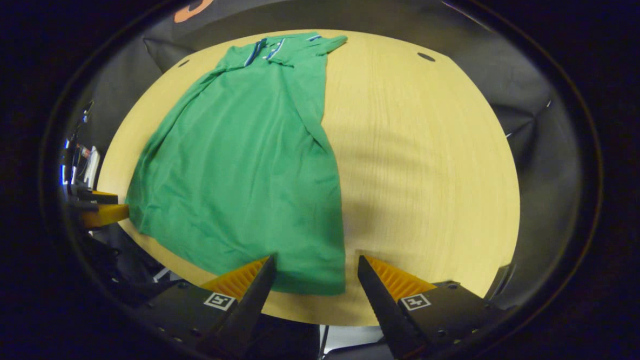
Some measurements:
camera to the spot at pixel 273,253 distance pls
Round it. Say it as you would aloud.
Fourteen centimetres.
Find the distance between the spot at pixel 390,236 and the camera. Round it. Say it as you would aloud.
Fifteen centimetres.
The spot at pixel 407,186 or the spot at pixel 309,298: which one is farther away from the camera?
The spot at pixel 407,186.
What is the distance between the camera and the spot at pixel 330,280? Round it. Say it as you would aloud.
Thirteen centimetres.
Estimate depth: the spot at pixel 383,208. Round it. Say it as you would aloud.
Sixteen centimetres.
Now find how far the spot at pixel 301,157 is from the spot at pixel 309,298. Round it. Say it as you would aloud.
Sixteen centimetres.
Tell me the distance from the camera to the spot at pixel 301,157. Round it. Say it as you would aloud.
Seventeen centimetres.
